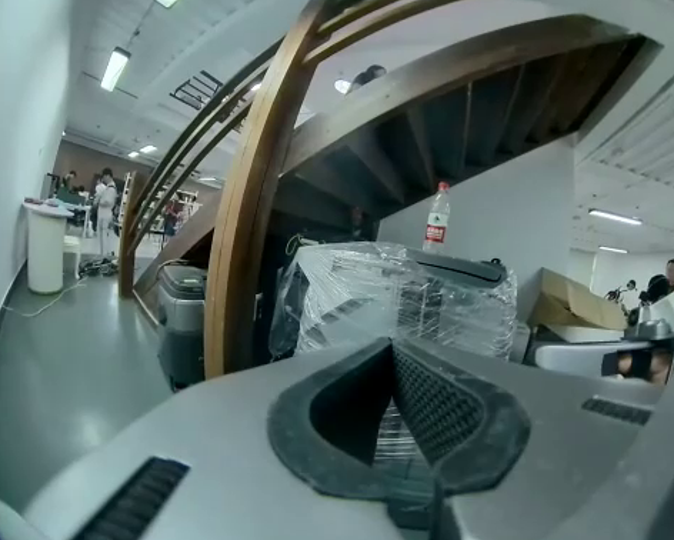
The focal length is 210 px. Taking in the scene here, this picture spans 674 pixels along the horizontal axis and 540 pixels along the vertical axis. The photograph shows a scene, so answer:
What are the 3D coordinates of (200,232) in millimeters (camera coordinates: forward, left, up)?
(1199, 805, 197)

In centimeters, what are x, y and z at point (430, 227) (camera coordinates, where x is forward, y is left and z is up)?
(60.1, -28.2, 12.5)

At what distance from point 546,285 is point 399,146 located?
5.078 feet

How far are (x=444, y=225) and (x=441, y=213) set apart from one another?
0.036 meters

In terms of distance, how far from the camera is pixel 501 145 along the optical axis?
122.2 cm

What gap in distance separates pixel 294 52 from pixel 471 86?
78.2 centimetres

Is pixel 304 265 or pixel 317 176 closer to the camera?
pixel 304 265

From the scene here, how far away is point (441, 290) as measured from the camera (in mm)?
484

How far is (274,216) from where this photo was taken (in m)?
1.318

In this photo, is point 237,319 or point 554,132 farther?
point 554,132

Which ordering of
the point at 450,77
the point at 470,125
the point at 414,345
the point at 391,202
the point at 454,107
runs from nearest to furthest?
the point at 414,345, the point at 450,77, the point at 454,107, the point at 470,125, the point at 391,202

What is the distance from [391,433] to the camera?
1.692ft

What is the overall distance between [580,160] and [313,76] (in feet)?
7.521

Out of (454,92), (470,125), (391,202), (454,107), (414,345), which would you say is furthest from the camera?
(391,202)

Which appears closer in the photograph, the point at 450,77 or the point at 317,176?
the point at 450,77

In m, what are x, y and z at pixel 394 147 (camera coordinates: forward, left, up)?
(0.997, -0.289, 0.649)

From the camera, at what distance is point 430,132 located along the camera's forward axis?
0.965 meters

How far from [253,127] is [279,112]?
123 mm

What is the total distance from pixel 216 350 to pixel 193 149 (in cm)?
118.9

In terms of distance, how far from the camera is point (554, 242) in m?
1.241

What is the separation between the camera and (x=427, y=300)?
19.51 inches

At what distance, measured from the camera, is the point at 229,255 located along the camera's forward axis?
801 millimetres

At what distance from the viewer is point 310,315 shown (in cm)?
63.8
